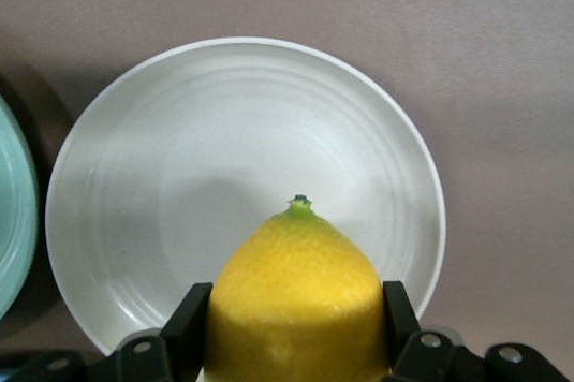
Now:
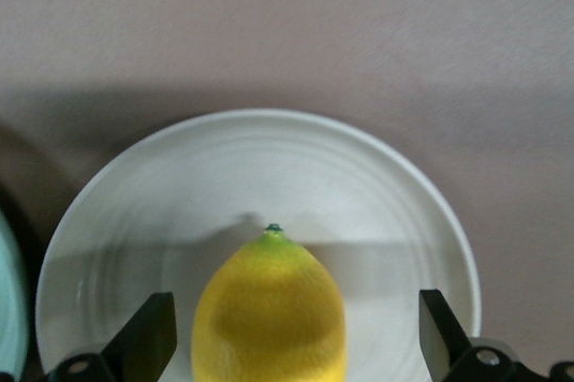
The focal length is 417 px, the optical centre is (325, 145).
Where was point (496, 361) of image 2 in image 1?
on the gripper
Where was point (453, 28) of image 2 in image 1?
out of view
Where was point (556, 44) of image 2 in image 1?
[512, 11]
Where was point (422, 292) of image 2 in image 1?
on the gripper
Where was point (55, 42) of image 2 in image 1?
out of view
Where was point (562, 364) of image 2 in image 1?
on the gripper
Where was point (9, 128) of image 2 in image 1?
[24, 54]
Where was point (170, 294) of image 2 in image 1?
on the gripper
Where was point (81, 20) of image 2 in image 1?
out of view
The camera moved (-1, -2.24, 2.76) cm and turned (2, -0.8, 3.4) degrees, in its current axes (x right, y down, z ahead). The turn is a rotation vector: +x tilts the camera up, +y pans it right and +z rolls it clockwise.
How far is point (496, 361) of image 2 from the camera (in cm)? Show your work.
In image 1: it moves with the camera, so can't triangulate
Depth by eye ≈ 10.2 cm
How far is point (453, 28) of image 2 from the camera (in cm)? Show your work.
In image 1: out of view, so can't triangulate
Depth by eye ≈ 19.2 cm
